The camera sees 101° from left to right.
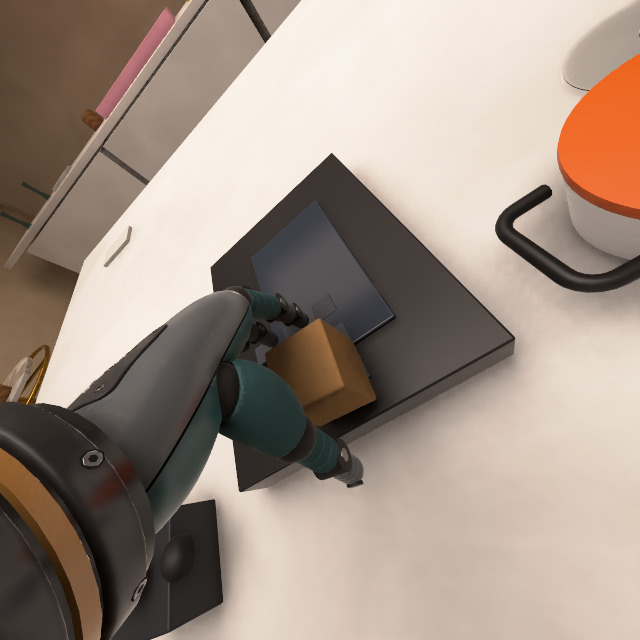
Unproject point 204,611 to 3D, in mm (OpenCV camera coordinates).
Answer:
(-95, 239, 214)

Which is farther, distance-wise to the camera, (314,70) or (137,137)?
(137,137)

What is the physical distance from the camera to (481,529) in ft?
0.518

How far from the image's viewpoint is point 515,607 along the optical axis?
0.140 m

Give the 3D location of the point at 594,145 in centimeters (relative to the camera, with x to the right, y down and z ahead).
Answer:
(14.9, -9.5, 14.2)

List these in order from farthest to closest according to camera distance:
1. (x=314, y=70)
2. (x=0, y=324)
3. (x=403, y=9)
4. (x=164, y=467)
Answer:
1. (x=0, y=324)
2. (x=314, y=70)
3. (x=403, y=9)
4. (x=164, y=467)

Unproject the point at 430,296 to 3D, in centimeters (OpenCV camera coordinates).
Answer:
(8.2, -1.7, 19.3)

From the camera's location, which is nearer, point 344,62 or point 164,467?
point 164,467

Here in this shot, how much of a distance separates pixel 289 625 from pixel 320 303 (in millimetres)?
249

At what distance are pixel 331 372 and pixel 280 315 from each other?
0.058m

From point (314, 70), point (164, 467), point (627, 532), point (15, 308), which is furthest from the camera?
point (15, 308)

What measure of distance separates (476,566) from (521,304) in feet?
0.556

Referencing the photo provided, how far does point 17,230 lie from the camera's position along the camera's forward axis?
2.392 meters

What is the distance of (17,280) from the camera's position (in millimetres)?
2154

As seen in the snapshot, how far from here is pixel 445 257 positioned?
23.6 centimetres

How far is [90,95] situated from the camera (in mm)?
2102

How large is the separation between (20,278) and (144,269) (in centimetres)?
254.9

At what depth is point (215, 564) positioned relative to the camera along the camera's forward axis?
0.787ft

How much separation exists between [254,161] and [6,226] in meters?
3.249

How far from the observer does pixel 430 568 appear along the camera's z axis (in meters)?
0.164

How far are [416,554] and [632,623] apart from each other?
0.096 meters

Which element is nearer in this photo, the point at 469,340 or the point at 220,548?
the point at 469,340

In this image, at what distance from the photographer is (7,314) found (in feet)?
6.454
